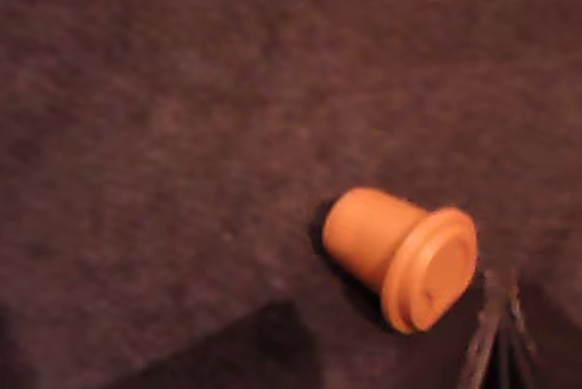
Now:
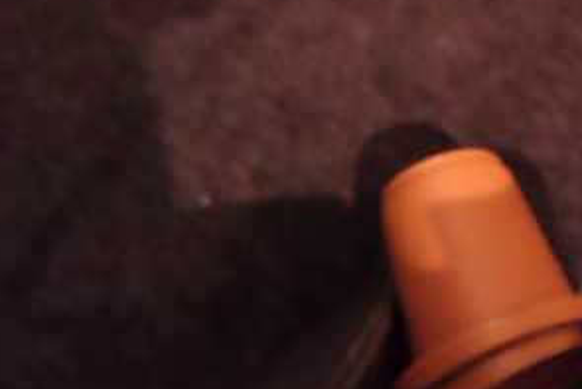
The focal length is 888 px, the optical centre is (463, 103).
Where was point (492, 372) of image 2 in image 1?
[415, 255]
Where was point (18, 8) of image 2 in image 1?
[91, 155]
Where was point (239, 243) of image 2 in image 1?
[253, 256]
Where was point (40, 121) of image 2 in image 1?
[117, 211]
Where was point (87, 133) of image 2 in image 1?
[148, 213]
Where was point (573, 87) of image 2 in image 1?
[438, 144]
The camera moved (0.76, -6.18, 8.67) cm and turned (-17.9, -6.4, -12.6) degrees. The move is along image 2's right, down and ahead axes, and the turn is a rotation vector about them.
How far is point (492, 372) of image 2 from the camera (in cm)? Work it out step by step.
Same point in image 1: (415, 255)
Lens distortion: small
Corrected for the turn = (415, 255) rotated by (17.9, 6.4, 12.6) degrees = (513, -26)
Shift in y = -26 - 372 = -398 px
Pixels from centre = -26 - 103 = -129 px
Depth = (focal length * move down - pixels from centre * move ahead) / shift = (888 * (-6.18) - (-129) * 8.67) / (-398) = (-5487.84 - (-1118.43)) / (-398) = -4369.41 / (-398) = 11.0 cm
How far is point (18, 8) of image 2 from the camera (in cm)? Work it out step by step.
Same point in image 1: (91, 155)
Lens distortion: small
Corrected for the turn = (91, 155) rotated by (17.9, 6.4, 12.6) degrees = (218, -196)
Shift in y = -196 - 8 = -204 px
Pixels from centre = -196 - 103 = -299 px
Depth = (focal length * move down - pixels from centre * move ahead) / shift = (888 * (-6.18) - (-299) * 8.67) / (-204) = (-5487.84 - (-2592.33)) / (-204) = -2895.51 / (-204) = 14.2 cm
